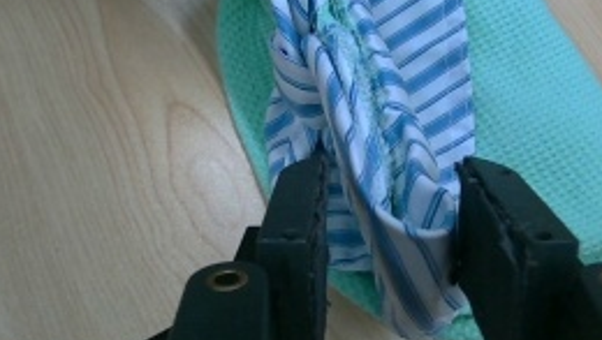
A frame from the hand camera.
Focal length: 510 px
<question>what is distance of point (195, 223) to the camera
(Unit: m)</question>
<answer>0.148m.</answer>
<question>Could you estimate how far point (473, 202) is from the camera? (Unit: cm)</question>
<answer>8.5cm.</answer>
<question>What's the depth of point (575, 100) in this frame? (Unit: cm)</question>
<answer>15.5cm.</answer>
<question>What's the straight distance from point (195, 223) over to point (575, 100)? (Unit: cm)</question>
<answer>12.5cm.</answer>
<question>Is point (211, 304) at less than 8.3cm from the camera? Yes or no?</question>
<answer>Yes.</answer>
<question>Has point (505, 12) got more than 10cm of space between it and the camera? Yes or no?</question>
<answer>Yes.</answer>
